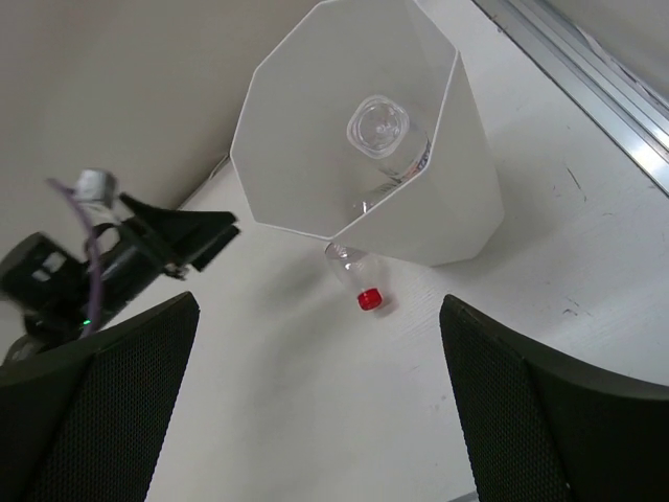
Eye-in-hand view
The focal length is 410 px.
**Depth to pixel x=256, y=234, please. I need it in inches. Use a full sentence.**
In camera coordinates, pixel x=256, y=234 has a depth of 30.2 inches.

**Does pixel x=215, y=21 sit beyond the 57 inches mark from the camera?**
no

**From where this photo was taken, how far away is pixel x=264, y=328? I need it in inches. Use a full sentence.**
Pixel x=264, y=328 is at a depth of 28.0 inches.

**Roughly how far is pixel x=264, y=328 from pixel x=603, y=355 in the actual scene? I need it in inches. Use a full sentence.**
A string stretched from pixel x=264, y=328 to pixel x=603, y=355 would measure 19.5 inches.

